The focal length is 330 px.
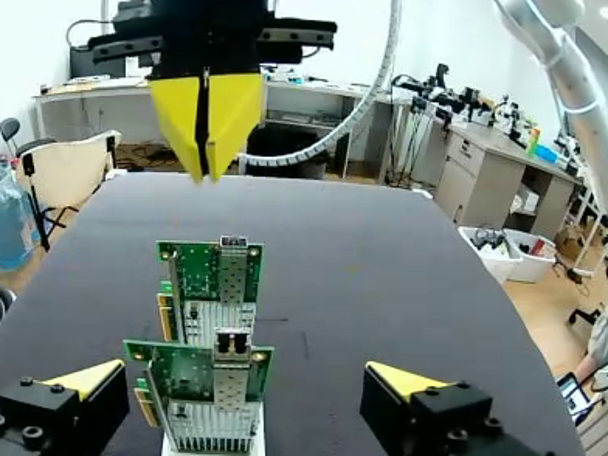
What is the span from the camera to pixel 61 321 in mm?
267

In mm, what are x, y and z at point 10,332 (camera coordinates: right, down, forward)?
(-312, 112, 231)

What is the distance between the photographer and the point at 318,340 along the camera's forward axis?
32.5 centimetres

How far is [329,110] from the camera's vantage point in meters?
2.698

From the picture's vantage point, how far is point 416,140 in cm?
238.9

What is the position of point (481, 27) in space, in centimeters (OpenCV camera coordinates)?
(181.0, -191.3, 236.6)

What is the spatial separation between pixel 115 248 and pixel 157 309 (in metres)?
0.134

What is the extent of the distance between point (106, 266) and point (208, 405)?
11.72 inches

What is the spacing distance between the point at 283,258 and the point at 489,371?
0.306 m

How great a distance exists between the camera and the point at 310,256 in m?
0.448

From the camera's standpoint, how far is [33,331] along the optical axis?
0.804 feet

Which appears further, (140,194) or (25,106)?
(25,106)

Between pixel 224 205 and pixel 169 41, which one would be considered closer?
pixel 169 41

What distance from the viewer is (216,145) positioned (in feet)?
0.358

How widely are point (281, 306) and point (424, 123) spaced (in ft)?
7.619

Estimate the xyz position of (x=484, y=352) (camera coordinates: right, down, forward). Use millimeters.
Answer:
(230, 145, 338)

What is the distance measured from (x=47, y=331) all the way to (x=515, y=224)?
8.531 ft

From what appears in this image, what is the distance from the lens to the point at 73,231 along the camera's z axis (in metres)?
0.402

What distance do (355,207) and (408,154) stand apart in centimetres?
209.6

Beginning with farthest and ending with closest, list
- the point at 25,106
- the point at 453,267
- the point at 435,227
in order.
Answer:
the point at 25,106 → the point at 435,227 → the point at 453,267

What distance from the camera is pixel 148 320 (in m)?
0.303

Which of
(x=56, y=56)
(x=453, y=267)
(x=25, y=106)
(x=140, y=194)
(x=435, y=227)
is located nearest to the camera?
(x=453, y=267)

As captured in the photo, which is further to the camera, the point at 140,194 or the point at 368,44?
the point at 368,44
